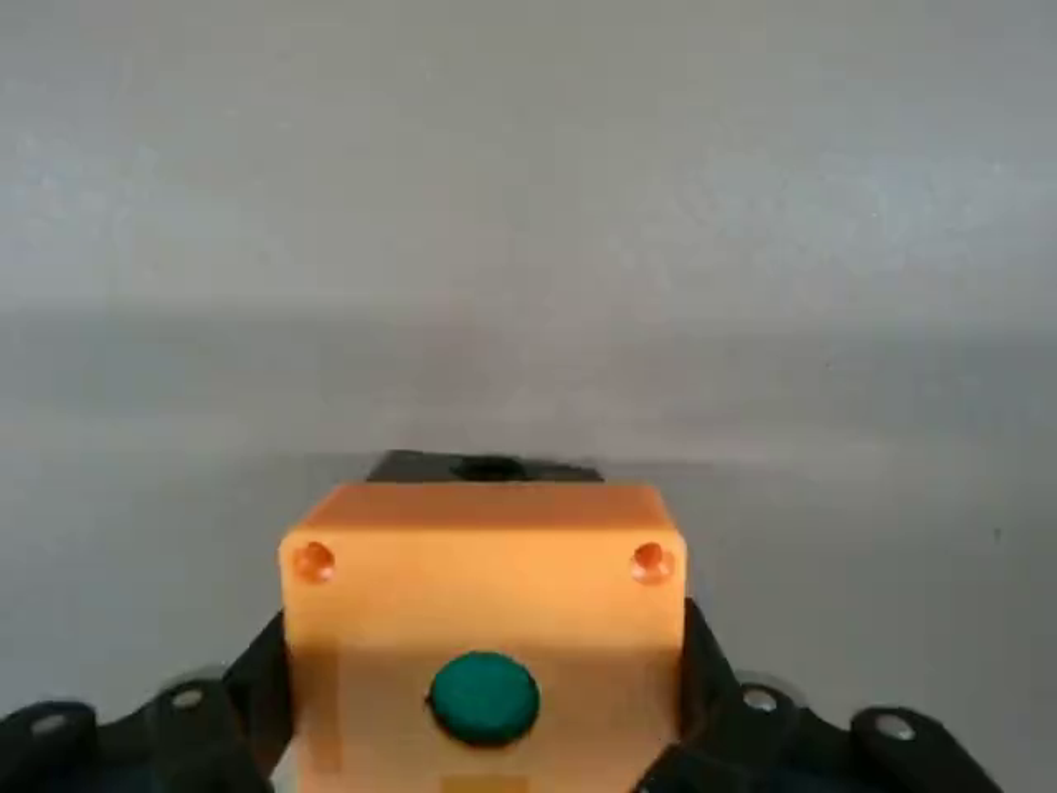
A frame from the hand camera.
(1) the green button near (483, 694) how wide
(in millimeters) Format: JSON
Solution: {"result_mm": 20}
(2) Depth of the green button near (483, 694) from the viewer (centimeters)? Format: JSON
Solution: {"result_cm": 12.4}
